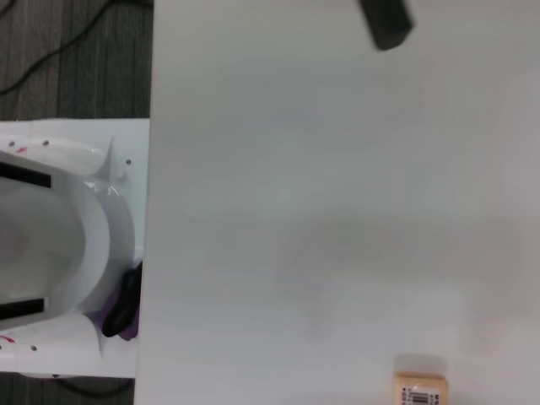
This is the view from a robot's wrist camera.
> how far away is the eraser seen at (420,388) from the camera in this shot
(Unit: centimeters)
23.1 centimetres
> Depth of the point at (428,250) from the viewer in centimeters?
23.9 centimetres
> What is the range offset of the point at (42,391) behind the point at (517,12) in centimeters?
81.3 centimetres
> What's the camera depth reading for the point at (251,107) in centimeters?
25.7 centimetres
